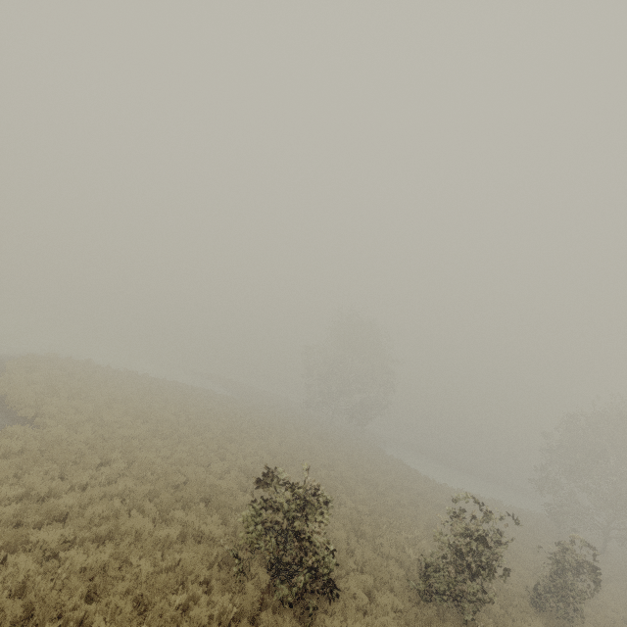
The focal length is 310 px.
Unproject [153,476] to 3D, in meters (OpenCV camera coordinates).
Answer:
(-6.02, 6.13, 11.77)

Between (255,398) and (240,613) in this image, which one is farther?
(255,398)

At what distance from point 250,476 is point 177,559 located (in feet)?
25.1

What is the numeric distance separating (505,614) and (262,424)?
21.0 m

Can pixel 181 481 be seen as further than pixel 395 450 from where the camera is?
No

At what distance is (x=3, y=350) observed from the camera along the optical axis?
22750mm

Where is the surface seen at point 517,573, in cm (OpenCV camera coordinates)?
(1072, 1365, 1645)

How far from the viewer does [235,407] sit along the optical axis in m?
33.3

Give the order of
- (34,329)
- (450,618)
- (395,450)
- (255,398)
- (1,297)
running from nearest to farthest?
(450,618), (34,329), (255,398), (395,450), (1,297)

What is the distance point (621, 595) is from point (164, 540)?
28233mm

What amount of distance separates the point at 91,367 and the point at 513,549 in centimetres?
3309

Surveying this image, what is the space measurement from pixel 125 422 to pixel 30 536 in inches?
405

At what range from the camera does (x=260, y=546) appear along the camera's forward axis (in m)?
8.09

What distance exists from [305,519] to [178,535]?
14.2 feet

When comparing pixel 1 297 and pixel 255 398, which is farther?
pixel 1 297

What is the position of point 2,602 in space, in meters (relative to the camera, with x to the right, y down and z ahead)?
(-5.58, 5.18, 5.63)

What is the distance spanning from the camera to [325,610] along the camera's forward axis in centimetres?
866

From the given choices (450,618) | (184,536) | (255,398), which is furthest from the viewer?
(255,398)

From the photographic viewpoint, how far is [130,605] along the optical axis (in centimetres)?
614

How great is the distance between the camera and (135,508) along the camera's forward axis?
991 centimetres
